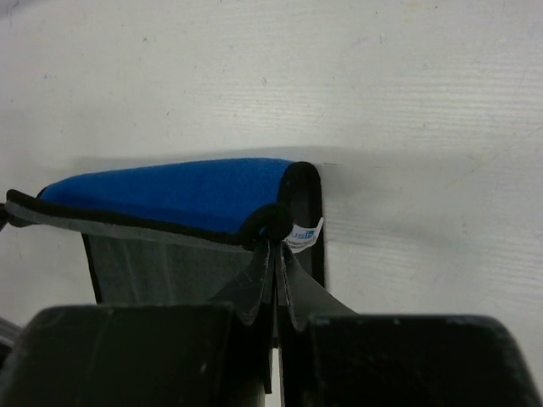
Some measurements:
The spot at pixel (502, 141) appears at a camera distance of 20 cm.
The picture puts the spot at pixel (171, 137) at a depth of 31 cm.
Along the depth axis, the spot at pixel (77, 127) lies beyond the spot at pixel (477, 244) by 15 cm.
Looking at the spot at pixel (228, 139) and the spot at pixel (299, 35), what sits nearer the lens is the spot at pixel (299, 35).
Between the spot at pixel (77, 127) and the spot at pixel (428, 146), the distance is 35 cm.
The camera is separated from the spot at pixel (428, 146) by 21 cm.
